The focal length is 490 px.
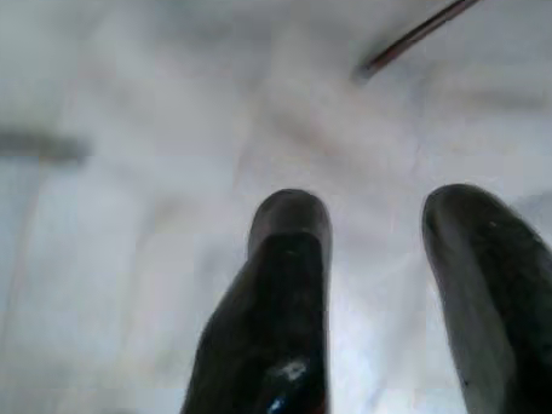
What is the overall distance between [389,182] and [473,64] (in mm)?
310

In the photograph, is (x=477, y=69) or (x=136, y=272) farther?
(x=477, y=69)

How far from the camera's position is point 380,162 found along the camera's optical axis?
808mm

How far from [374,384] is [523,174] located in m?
0.462

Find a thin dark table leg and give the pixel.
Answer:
(455, 3)

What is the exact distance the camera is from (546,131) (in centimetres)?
87.7

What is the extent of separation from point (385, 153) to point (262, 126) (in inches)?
8.43

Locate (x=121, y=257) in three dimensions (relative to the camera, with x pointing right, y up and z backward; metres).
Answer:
(-0.216, -0.071, -0.693)

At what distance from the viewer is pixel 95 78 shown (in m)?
0.820

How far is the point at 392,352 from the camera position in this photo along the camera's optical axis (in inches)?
27.75

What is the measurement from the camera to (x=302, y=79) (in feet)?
2.735

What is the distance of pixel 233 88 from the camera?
81.8 centimetres

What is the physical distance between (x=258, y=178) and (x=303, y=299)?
71.9 cm

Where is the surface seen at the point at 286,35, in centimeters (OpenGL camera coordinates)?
(1.9, 30.1, -85.2)

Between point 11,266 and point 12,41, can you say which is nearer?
point 11,266

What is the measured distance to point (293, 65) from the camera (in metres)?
0.839

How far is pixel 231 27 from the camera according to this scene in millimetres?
845
